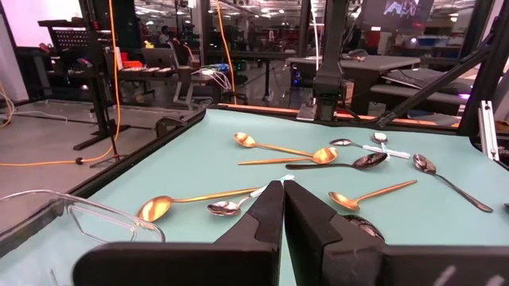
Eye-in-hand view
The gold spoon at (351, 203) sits 301 millimetres from the gripper's fingertips.
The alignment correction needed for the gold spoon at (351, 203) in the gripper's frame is 126 millimetres right and 152 millimetres down.
